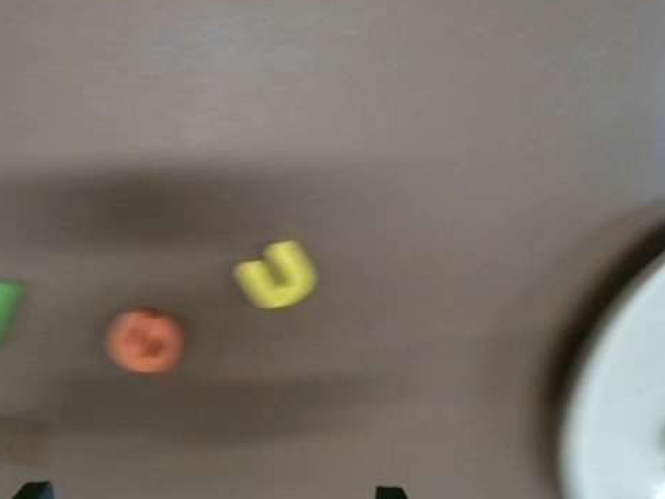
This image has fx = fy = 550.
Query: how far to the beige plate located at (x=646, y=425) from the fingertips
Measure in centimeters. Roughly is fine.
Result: approx. 22 cm
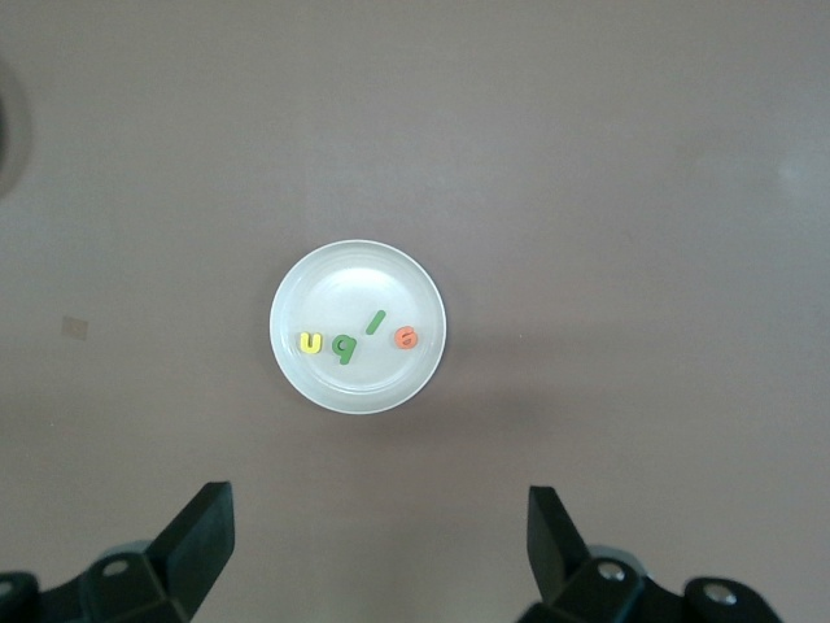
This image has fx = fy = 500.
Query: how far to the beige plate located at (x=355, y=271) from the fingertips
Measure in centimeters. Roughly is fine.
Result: approx. 43 cm
